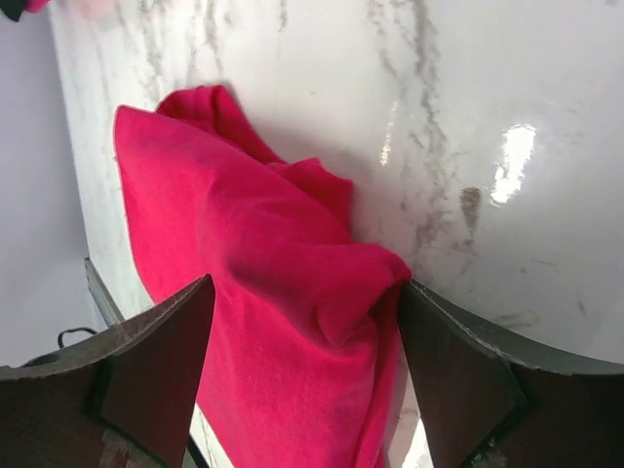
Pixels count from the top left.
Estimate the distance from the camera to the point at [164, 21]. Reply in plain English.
In this image, the depth of the point at [164, 21] is roughly 27.2 cm.

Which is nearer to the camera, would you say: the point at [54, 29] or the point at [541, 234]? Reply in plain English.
Looking at the point at [54, 29] and the point at [541, 234], the camera sits closer to the point at [541, 234].

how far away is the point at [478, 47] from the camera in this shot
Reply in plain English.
Looking through the camera, the point at [478, 47] is about 11.1 cm away.

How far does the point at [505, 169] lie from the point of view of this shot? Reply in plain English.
The z-distance from the camera to the point at [505, 169] is 11.2 cm.

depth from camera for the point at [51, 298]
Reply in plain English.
The distance between the lens and the point at [51, 298] is 78.6 cm.

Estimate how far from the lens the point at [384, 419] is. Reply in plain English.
The estimated depth of the point at [384, 419] from the camera is 16.0 cm.

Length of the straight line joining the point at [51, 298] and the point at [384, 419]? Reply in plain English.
The direct distance between the point at [51, 298] and the point at [384, 419] works out to 84.9 cm.

